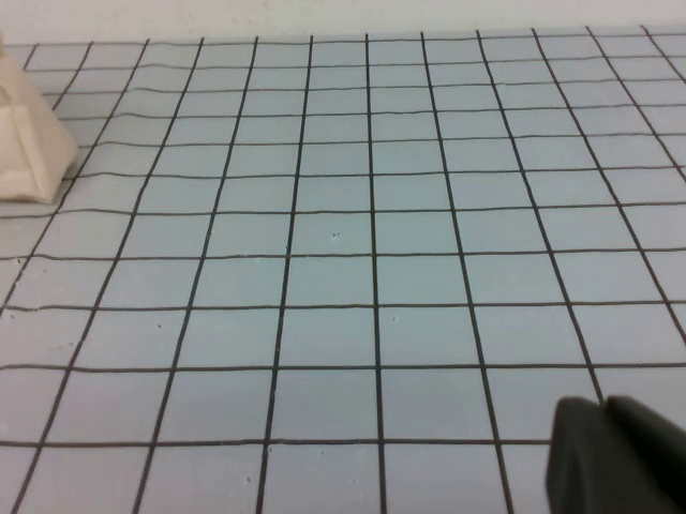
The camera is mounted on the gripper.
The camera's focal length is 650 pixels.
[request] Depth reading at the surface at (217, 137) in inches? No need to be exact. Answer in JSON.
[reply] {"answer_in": 18}
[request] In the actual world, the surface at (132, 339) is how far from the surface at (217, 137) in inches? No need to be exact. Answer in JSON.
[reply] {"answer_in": 7}
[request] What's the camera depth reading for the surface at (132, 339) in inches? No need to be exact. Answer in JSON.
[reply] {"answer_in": 13}
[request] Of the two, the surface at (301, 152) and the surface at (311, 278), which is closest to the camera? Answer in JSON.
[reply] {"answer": "surface at (311, 278)"}
